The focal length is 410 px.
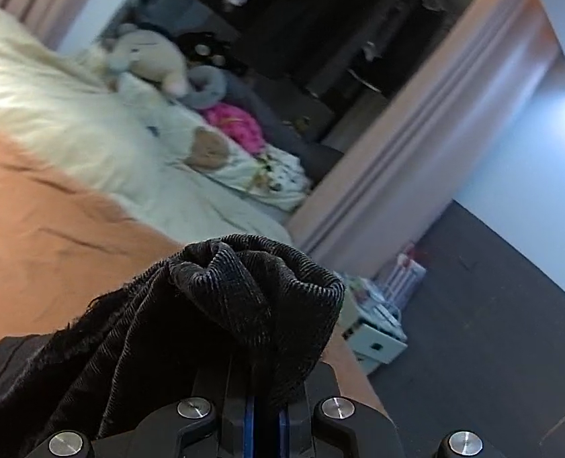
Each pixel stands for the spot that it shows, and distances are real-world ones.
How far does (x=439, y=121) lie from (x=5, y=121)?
1739mm

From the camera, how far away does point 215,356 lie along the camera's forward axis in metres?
0.101

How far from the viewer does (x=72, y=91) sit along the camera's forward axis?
107.9 cm

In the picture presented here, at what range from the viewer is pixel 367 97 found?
260.7cm

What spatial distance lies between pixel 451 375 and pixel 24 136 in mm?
1866

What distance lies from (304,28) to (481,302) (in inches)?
61.31

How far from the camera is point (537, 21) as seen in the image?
1.689m

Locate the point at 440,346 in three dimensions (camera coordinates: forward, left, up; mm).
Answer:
(1819, -756, -562)

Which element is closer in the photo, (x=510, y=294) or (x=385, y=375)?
(x=510, y=294)

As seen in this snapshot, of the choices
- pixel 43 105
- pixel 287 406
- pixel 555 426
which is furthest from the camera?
pixel 555 426

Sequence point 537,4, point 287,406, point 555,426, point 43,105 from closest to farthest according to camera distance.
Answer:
point 287,406 → point 43,105 → point 555,426 → point 537,4

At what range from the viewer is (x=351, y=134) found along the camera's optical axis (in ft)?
8.434

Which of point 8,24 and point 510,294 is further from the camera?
point 510,294

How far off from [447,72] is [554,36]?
0.920 m

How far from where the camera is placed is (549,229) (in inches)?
66.51

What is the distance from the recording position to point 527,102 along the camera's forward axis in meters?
2.059

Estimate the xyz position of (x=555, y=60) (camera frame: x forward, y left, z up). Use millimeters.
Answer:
(1973, -1698, 1013)

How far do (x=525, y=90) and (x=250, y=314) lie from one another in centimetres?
241.2

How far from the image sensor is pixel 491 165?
82.47 inches

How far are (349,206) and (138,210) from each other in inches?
42.92

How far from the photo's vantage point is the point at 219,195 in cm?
158.9

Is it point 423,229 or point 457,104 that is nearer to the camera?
point 457,104

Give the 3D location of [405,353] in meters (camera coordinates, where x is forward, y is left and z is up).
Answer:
(1.931, -0.614, -0.618)
